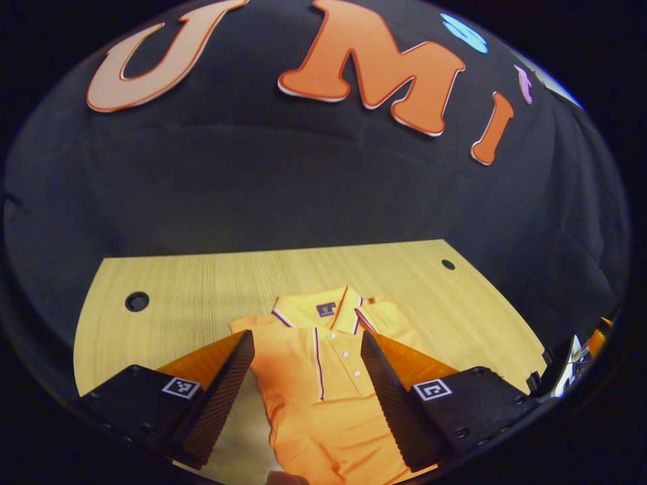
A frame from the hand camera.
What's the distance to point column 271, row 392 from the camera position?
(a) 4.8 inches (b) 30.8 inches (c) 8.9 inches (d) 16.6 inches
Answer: (c) 8.9 inches
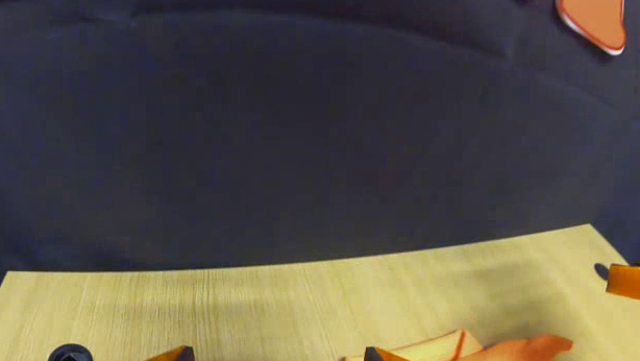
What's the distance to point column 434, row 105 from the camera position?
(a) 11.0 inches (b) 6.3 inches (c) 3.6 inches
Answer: (a) 11.0 inches
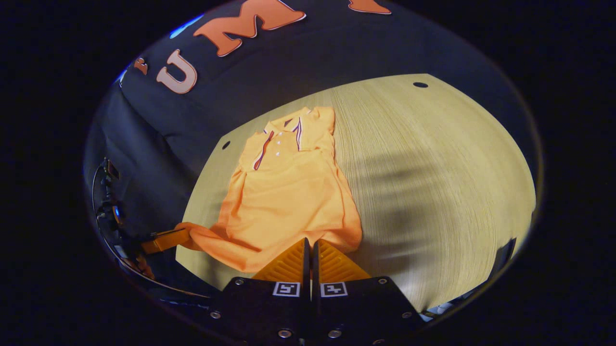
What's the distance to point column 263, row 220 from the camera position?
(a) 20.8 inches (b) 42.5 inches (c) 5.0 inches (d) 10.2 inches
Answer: (d) 10.2 inches
